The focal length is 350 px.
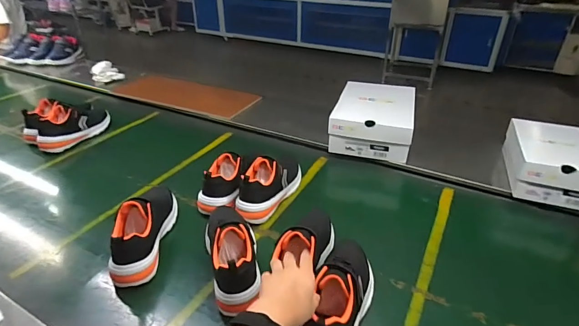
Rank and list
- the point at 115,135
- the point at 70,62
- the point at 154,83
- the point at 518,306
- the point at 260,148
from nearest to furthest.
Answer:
the point at 518,306 < the point at 260,148 < the point at 115,135 < the point at 154,83 < the point at 70,62

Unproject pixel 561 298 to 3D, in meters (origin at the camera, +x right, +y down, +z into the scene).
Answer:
(0.586, 0.291, 0.758)

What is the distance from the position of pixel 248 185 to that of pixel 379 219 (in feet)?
1.657

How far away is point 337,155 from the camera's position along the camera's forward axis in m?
1.061

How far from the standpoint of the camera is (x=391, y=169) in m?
1.031

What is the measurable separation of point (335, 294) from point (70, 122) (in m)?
0.992

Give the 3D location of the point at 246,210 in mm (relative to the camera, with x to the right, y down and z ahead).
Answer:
(-100, 108, 806)

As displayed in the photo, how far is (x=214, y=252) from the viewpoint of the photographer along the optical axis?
621 millimetres

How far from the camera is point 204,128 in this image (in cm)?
129.8

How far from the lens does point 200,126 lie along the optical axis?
4.258 ft

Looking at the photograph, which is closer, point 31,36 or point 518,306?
point 518,306

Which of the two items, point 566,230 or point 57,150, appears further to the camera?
point 57,150

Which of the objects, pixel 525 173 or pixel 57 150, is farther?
pixel 57 150

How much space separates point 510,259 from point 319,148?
573 mm

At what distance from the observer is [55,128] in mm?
1075

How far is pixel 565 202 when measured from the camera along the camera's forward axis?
0.805m

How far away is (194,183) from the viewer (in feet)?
3.102

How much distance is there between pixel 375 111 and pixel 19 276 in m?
0.915

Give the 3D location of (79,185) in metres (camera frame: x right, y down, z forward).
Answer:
(-0.669, 0.072, 1.124)

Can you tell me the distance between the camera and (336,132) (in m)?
1.003

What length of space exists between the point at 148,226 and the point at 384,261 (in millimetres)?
509

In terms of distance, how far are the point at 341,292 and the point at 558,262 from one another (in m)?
0.580

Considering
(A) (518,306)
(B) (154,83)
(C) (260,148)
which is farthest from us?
(B) (154,83)
